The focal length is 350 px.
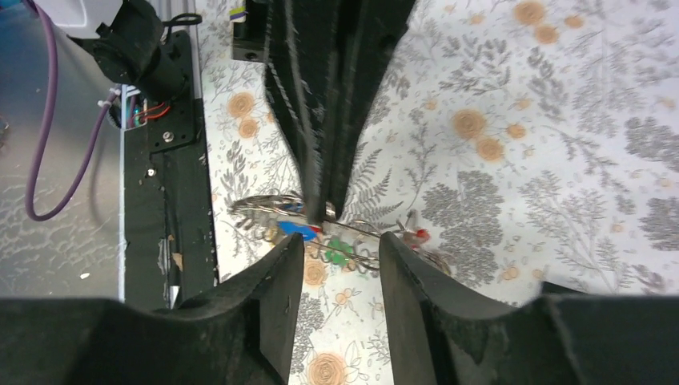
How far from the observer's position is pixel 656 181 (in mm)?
366

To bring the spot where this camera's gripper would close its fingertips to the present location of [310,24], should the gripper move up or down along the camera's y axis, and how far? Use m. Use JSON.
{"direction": "up", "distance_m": 0.080}

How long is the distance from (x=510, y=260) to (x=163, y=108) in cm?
49.1

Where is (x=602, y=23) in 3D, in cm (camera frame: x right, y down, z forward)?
(32.7, -21.7, 43.0)

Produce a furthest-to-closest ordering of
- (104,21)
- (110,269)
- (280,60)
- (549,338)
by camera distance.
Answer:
(110,269)
(104,21)
(280,60)
(549,338)

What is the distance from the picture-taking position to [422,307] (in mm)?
71

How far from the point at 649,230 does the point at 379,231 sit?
279 mm

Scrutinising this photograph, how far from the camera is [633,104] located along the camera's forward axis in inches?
15.51

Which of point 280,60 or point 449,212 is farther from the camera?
point 449,212

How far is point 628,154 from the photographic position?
37.8 centimetres

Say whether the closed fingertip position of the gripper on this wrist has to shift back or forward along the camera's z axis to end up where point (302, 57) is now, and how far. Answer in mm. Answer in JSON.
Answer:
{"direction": "back", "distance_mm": 19}

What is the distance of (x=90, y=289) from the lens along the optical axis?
1.424ft

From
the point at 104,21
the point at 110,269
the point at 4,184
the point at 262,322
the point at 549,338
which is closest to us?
the point at 549,338

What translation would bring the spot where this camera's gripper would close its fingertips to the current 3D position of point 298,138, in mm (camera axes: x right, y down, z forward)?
(-22, -47, 25)

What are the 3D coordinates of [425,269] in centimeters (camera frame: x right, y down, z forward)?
(2.4, 2.1, 9.9)

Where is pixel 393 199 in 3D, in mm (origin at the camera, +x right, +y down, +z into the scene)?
(60, 3, 407)

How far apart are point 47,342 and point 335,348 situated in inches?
14.54

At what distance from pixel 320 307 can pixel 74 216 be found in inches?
14.45

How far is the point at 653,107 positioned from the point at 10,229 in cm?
83.9

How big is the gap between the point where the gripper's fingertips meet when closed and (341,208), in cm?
1.8

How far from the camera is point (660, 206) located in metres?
0.36

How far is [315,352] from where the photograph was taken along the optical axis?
0.37 m

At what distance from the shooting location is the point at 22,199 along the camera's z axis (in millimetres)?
495

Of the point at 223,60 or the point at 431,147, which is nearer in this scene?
the point at 431,147

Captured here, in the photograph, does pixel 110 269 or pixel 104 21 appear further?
pixel 110 269

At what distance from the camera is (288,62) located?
0.16 m

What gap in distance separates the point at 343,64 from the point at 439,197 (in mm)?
289
